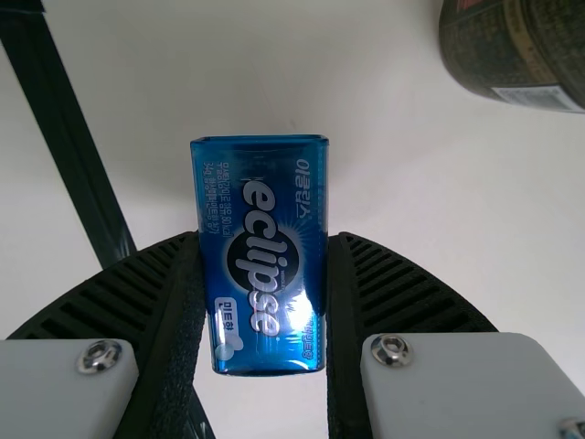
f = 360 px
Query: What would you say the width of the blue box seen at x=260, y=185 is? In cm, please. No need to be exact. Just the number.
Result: 4
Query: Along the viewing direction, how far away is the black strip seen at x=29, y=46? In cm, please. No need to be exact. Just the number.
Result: 14
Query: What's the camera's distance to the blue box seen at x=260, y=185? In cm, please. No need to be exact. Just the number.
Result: 10
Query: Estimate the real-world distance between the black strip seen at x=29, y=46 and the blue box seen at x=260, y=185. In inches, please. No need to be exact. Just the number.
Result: 5
